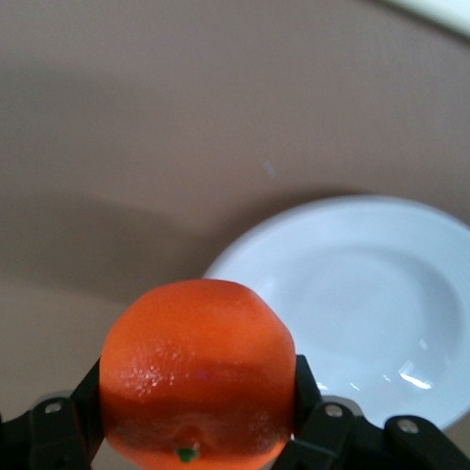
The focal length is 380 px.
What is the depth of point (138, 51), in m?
0.212
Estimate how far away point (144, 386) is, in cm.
11.7
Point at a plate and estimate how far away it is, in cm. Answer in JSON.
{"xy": [394, 298], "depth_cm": 25.7}
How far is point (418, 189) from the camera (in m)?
0.240
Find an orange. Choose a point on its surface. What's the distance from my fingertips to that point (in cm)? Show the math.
Where the fingertips would meet: at (204, 382), depth ~ 16.4 cm
Orange: at (198, 362), depth ~ 11.8 cm
Forward = object depth - fingertip depth = 11.8 - 16.4 = -4.6 cm
Right of the fingertips ~ 0.1 cm
Down from the fingertips ~ -2.4 cm
Straight-line distance = sqrt(forward**2 + right**2 + down**2) = sqrt((-4.6)**2 + 0.1**2 + (-2.4)**2) = 5.2 cm
